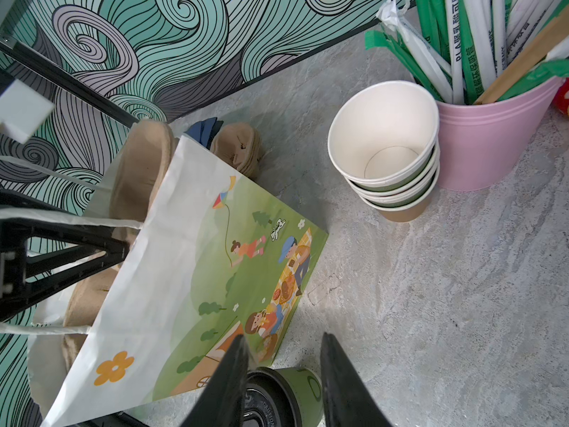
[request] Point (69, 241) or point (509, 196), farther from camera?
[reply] point (509, 196)
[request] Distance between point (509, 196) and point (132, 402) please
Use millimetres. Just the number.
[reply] 422
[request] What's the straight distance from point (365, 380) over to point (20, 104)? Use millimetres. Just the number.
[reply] 397
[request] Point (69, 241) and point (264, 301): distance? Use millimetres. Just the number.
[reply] 191
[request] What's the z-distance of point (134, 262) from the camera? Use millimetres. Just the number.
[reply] 158
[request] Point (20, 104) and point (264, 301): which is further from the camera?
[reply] point (264, 301)
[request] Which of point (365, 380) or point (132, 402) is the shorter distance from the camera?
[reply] point (132, 402)
